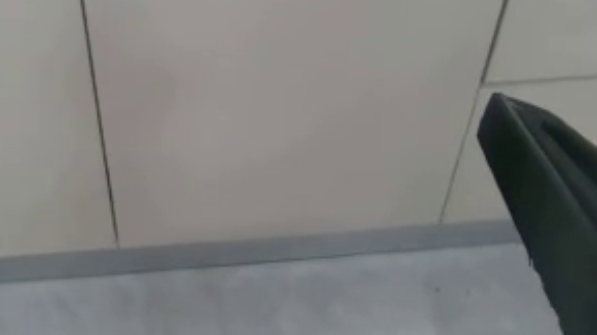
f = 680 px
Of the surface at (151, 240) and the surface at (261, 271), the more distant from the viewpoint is the surface at (261, 271).
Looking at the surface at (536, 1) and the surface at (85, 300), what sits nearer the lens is the surface at (536, 1).
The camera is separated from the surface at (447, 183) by 84.4 cm.
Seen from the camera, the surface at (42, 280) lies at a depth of 90.0 cm.
